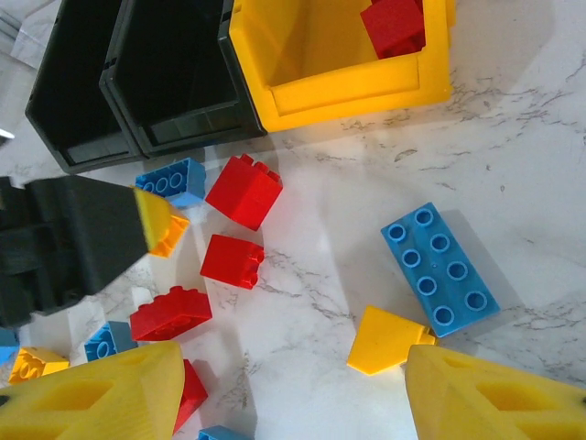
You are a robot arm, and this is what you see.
**Question:** Were this image turned on its side clockwise, would the blue lego located at (454, 297) be shown below or above the red lego located at (247, 188)?
**Answer:** below

**Question:** Which way, rightward or leftward in the camera's view, must the red lego located at (247, 188) be slid to knock into the blue lego located at (454, 297)?
**Answer:** rightward

**Question:** Moving your eyes upward from the bottom of the picture, which do you hit first: the red lego located at (247, 188) or the blue lego located at (454, 297)?
**Answer:** the blue lego

